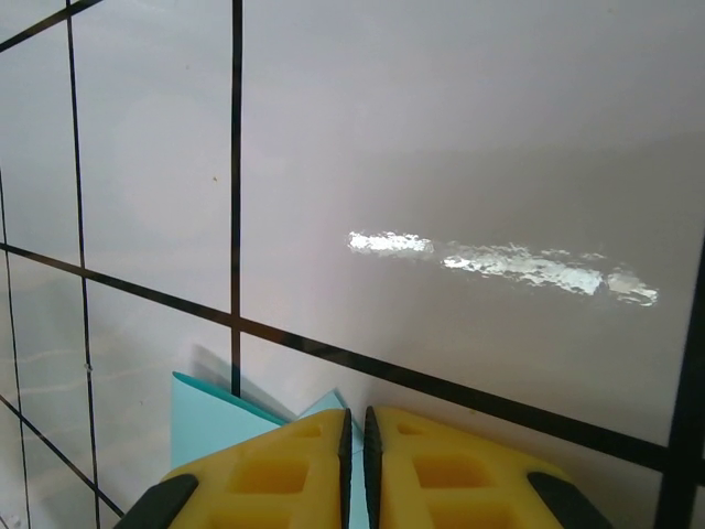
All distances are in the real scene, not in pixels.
The direct distance between the spot at pixel (446, 397) and the spot at pixel (372, 274) works out to 3 cm.
Looking through the camera, the spot at pixel (486, 236) is about 8 cm away.
The spot at pixel (372, 274) sits 9 cm from the camera.
From the spot at pixel (368, 67) to the spot at pixel (633, 166) it is 5 cm.
Between the spot at pixel (633, 166) and the spot at pixel (368, 67), the one that comes first in depth is the spot at pixel (633, 166).
The spot at pixel (224, 174) lies at roughly 12 cm from the camera.
